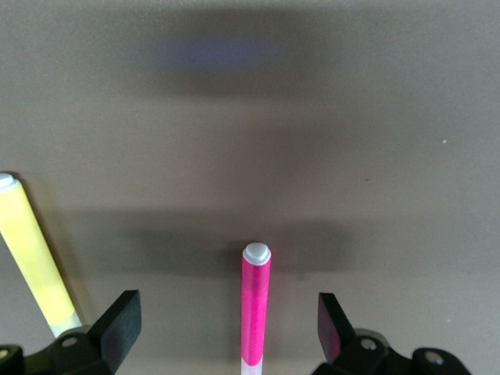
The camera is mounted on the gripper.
the magenta pen seen at (255, 308) depth along approach from the gripper tips	1.4 cm.
TCP move to the yellow pen seen at (35, 262) (L/R, U/D, F/B)	10.7 cm to the left, then 2.0 cm up, then 0.2 cm forward.
in-plane offset from the tool axis to the magenta pen seen at (255, 308)	1.3 cm to the right, then 1.3 cm down.
